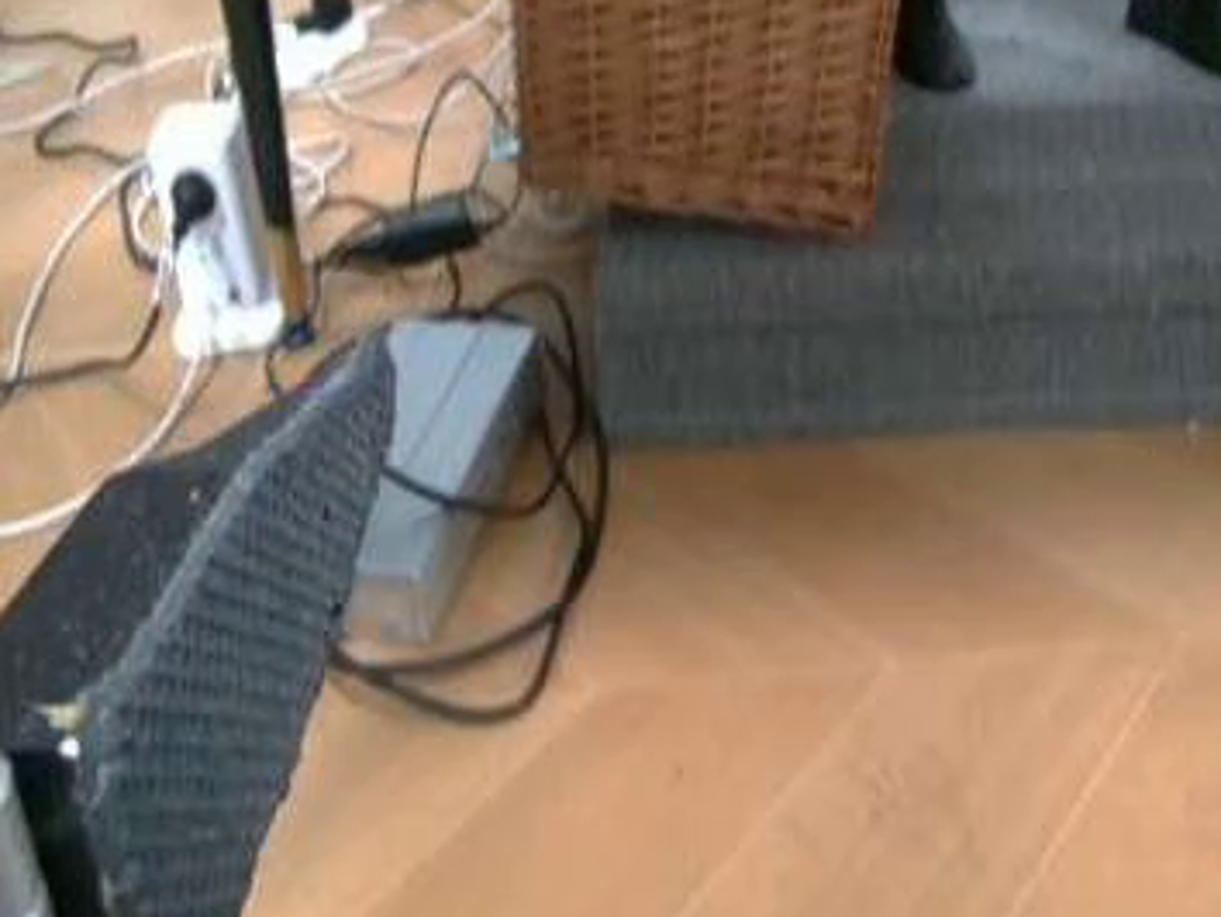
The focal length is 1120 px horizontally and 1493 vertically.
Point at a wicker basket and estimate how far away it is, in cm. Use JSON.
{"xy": [701, 53], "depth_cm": 85.5}
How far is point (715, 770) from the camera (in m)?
0.689
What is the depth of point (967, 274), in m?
0.876
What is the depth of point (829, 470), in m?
0.889
